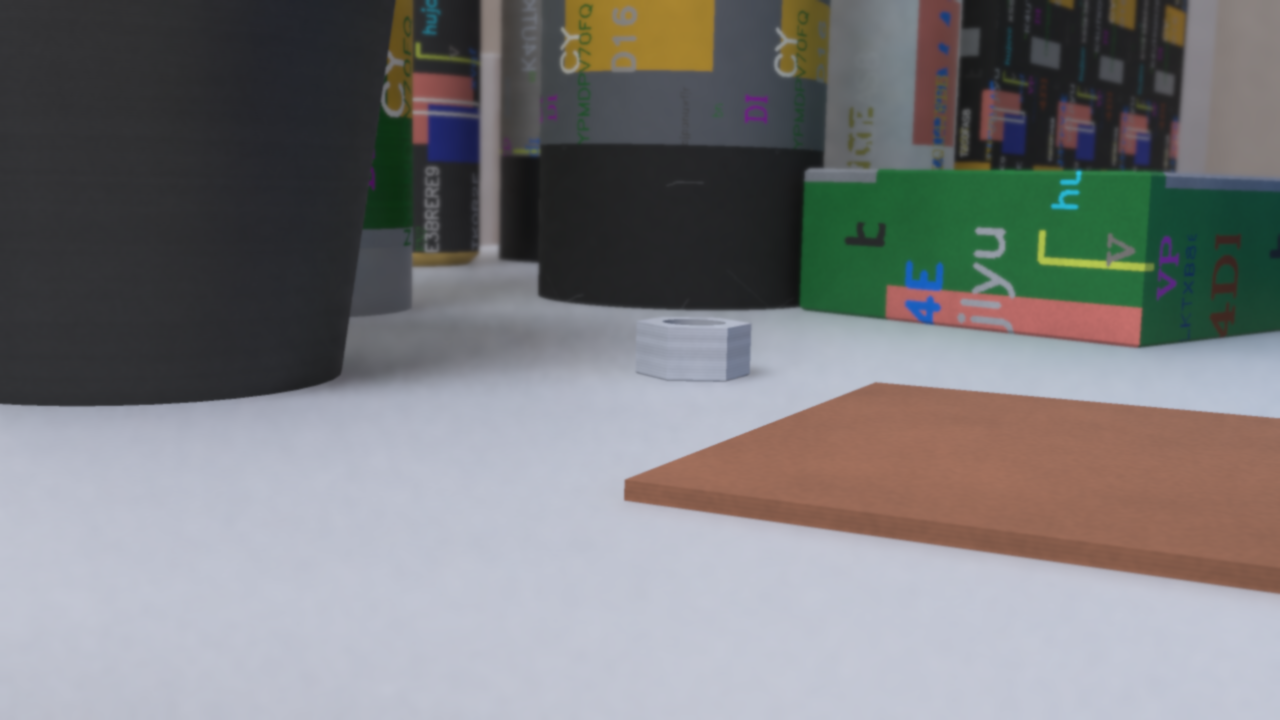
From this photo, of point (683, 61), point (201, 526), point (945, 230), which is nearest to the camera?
point (201, 526)

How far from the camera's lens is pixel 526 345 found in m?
0.253

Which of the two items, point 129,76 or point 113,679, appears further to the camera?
point 129,76

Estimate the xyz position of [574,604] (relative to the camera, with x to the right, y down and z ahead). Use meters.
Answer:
(-0.005, 0.018, 0.098)

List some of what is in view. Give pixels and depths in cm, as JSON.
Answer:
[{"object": "box", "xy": [1046, 252], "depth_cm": 28.5}]

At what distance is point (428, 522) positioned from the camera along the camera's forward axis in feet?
0.396

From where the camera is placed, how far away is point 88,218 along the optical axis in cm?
17.0

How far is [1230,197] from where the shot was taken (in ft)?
0.946

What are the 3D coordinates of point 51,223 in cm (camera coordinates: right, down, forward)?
(-7.3, -1.7, 16.9)

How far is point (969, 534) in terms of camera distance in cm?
11.5

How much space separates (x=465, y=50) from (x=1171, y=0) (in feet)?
1.078

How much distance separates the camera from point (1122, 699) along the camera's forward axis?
3.23 inches

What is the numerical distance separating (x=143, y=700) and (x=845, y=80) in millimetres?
363

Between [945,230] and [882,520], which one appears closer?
[882,520]

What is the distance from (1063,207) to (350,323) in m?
0.150

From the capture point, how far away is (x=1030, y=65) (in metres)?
0.477

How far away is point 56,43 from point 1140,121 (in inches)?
20.12

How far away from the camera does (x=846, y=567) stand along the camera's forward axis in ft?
0.359
